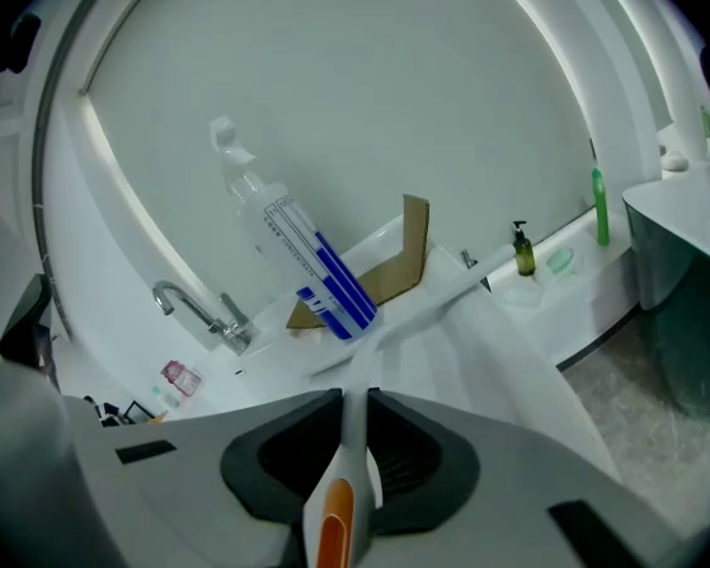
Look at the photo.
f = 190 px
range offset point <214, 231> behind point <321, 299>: 38.8 centimeters
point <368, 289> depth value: 30.2 centimeters
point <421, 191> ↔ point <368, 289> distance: 37.2 centimeters
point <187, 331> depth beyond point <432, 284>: 32.3 centimeters
